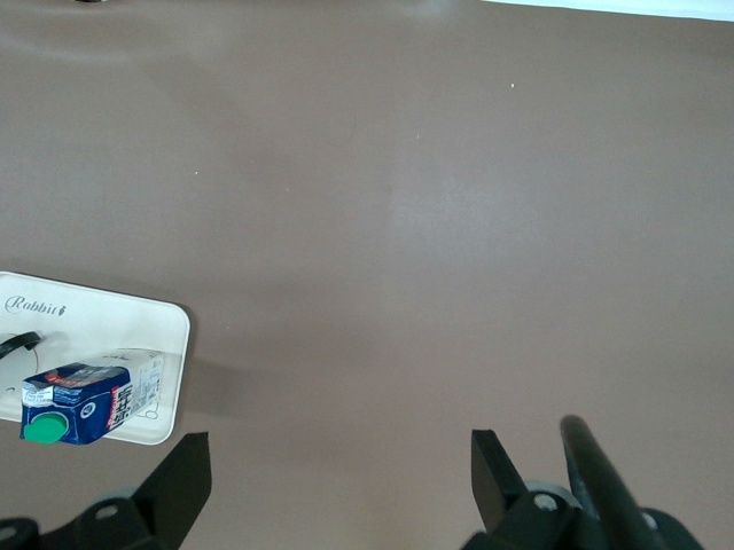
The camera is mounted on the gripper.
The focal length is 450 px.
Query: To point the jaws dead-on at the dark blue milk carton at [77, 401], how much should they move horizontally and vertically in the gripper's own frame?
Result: It's 25.9 cm left and 8.5 cm down.
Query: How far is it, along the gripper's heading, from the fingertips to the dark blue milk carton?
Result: 24.0 cm ahead.
